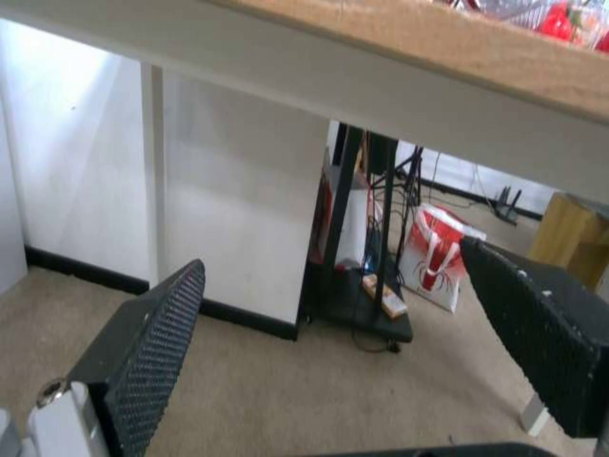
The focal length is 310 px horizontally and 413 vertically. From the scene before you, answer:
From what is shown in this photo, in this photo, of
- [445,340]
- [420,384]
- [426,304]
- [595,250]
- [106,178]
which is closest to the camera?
[106,178]

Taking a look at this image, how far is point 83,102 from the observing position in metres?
0.812

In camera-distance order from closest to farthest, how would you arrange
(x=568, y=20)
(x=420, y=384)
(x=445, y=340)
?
(x=568, y=20) < (x=420, y=384) < (x=445, y=340)

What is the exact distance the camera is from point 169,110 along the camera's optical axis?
801 mm

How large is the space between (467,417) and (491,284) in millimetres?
1038

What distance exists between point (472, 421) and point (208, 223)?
2.990 ft

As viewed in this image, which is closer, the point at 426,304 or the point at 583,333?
the point at 583,333

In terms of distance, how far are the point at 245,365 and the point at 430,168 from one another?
243.5cm

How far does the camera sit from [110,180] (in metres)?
0.878

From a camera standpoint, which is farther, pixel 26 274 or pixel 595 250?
pixel 595 250

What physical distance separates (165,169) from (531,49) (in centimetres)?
86.5

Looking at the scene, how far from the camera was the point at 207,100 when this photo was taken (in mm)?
786

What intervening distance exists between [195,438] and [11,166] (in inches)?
30.05

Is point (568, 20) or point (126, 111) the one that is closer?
point (568, 20)

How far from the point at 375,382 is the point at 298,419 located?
0.282 metres

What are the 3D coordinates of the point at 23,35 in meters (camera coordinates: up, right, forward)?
(0.380, -0.711, 0.772)

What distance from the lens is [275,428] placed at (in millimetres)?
777

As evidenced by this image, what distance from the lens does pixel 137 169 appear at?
2.821ft

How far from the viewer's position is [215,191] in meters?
0.866

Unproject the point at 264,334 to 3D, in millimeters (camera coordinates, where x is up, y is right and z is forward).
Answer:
(-241, -129, 1003)

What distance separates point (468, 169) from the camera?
2.763 meters

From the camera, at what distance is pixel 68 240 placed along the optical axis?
953 millimetres

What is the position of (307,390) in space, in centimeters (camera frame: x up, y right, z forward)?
(-33.3, 0.8, 88.3)
